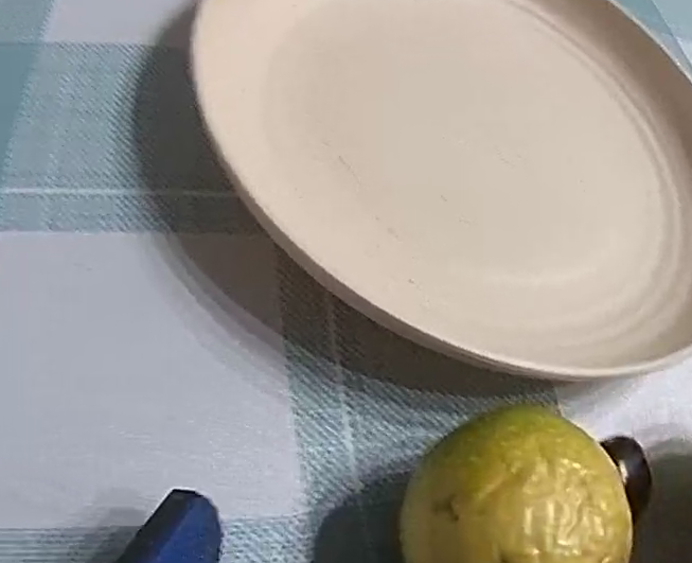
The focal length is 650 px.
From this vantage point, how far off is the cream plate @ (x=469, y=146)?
The cream plate @ (x=469, y=146) sits about 21 cm away.

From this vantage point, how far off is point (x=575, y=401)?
Point (x=575, y=401) sits about 17 cm away.

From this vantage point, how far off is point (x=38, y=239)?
Point (x=38, y=239) sits about 16 cm away.

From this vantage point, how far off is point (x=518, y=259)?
Point (x=518, y=259) sits about 19 cm away.

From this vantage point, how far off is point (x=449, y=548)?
Point (x=449, y=548) sits about 11 cm away.

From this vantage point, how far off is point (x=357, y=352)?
Point (x=357, y=352) sits about 16 cm away.

